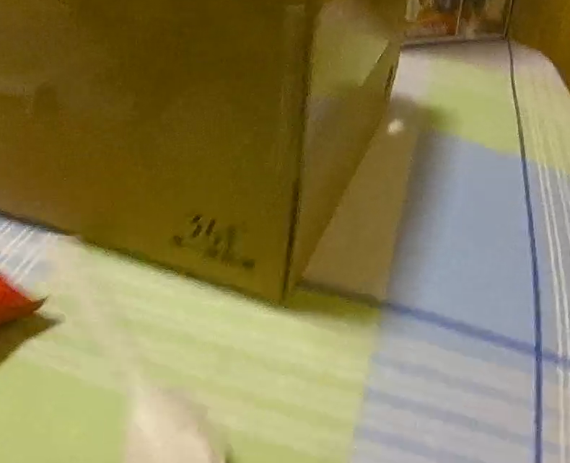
> In this image, is the spot at (146, 154) over 30 centimetres away from the camera?
Options: Yes | No
No
> How long would a straight line from the spot at (146, 154) to the spot at (510, 267) be?
Options: 30 centimetres | 19 centimetres
19 centimetres
> Distance of the spot at (465, 303) from the lens?
Options: 24 centimetres | 13 centimetres | 46 centimetres | 88 centimetres
24 centimetres
> Need depth of the spot at (420, 39) from the camera.
Options: 49 centimetres | 26 centimetres
49 centimetres
> Is the spot at (74, 9) more than 8 centimetres from where the picture was taken?
Options: No | Yes
Yes
> How far is the spot at (89, 283) from me, looking through this camera?
Options: 37 centimetres | 23 centimetres
23 centimetres
> Can you see whether the spot at (35, 369) or the spot at (510, 267) is farther from the camera?
Options: the spot at (510, 267) | the spot at (35, 369)
the spot at (510, 267)
